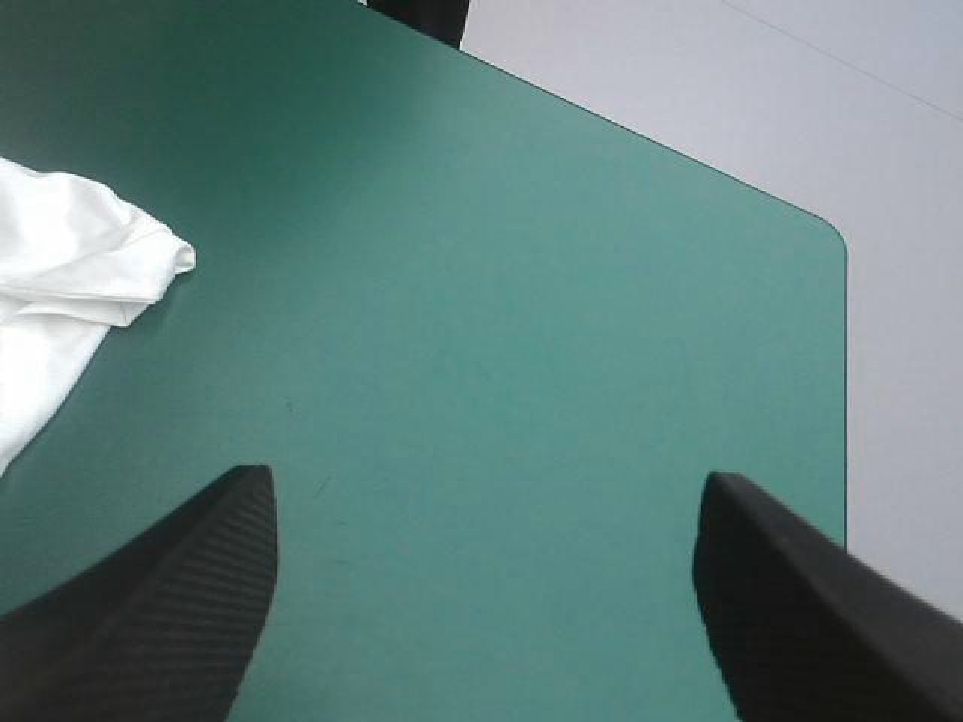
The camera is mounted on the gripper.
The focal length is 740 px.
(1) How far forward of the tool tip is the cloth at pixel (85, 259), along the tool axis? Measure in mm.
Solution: Estimated 315 mm.
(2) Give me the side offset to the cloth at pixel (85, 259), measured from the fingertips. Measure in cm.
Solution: Roughly 23.1 cm left.
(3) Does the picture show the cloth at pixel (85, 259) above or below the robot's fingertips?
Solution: In the picture, the cloth at pixel (85, 259) is above the robot's fingertips.
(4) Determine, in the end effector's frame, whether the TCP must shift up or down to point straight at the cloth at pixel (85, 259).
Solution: The gripper should go down.
